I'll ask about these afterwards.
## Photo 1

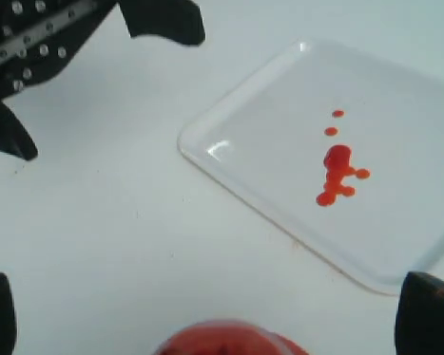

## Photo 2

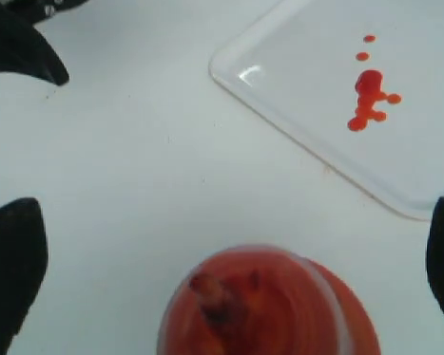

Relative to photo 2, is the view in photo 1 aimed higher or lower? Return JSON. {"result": "higher"}
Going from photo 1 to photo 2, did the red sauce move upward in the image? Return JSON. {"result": "yes"}
